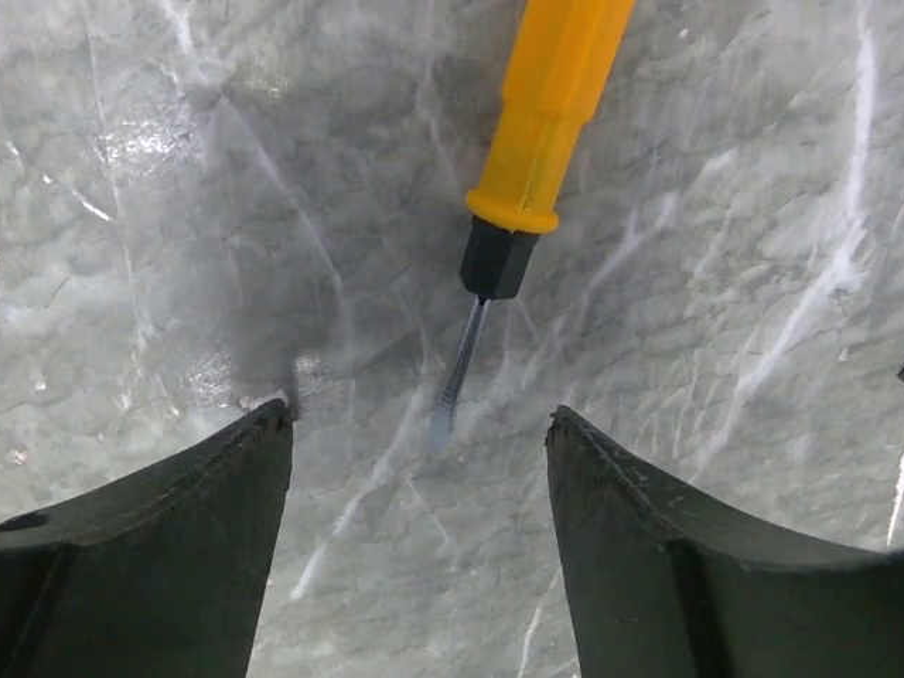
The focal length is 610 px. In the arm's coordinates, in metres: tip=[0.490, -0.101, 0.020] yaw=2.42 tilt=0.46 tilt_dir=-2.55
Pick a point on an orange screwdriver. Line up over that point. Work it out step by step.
Orange screwdriver: pixel (572, 29)
Spot straight below the gripper: (416, 401)
Offset right in the image ~ 0.026 m
Offset up in the image ~ 0.084 m
Image right, in the arm's axes = (cos(yaw), sin(yaw)) = (cos(2.42), sin(2.42)) = (-0.751, 0.661)
Image up, in the arm's axes = (-sin(yaw), cos(yaw)) = (-0.661, -0.751)
Move = offset right * image right + offset up * image up = 0.026 * (-0.751, 0.661) + 0.084 * (-0.661, -0.751) = (-0.075, -0.046) m
Goal = tip + move = (0.490, -0.101) + (-0.075, -0.046) = (0.415, -0.147) m
Length of the move = sqrt((-0.075)**2 + (-0.046)**2) = 0.088 m
Lined up to begin with (within 0.02 m)? 0.088 >= 0.02, so no
